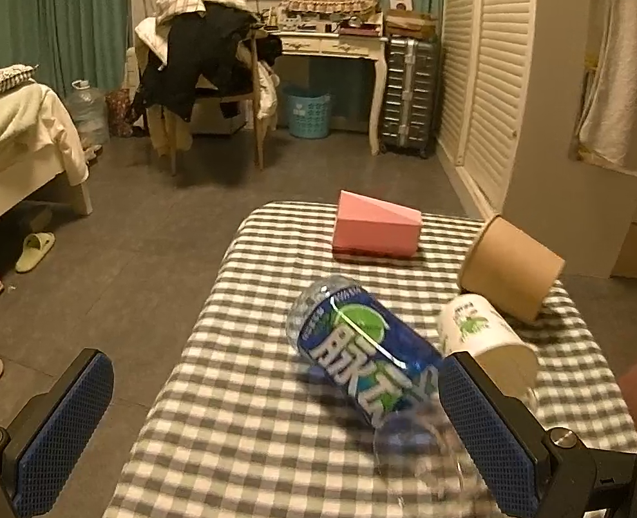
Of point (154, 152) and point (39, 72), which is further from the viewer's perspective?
point (39, 72)

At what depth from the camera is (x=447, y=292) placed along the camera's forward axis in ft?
1.289

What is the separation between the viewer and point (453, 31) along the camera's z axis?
75.45 inches

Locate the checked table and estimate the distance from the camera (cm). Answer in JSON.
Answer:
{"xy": [264, 495], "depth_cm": 20.8}

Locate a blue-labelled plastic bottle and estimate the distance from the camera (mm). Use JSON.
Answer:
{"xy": [364, 357], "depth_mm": 239}

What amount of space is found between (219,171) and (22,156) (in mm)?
1044

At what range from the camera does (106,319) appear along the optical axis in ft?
3.285

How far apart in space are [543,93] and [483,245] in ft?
3.215

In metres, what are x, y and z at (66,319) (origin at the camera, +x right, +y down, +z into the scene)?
(-0.722, 0.186, 0.969)

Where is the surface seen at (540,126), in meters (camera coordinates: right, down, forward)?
(0.706, -0.399, 1.054)

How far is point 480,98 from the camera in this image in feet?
5.217

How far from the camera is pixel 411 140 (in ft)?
7.340

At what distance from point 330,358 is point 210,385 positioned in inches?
3.69

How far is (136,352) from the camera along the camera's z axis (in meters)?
0.918

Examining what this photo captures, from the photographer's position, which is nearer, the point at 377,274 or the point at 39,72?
the point at 377,274

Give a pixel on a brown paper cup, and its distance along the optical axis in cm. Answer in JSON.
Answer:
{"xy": [512, 267], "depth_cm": 32.9}

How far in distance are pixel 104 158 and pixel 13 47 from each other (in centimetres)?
150.8

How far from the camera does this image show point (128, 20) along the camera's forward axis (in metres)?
2.385

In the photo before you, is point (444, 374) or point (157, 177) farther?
point (157, 177)

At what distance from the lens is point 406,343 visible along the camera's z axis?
0.241m

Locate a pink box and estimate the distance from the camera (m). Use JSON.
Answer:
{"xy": [373, 228], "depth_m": 0.419}
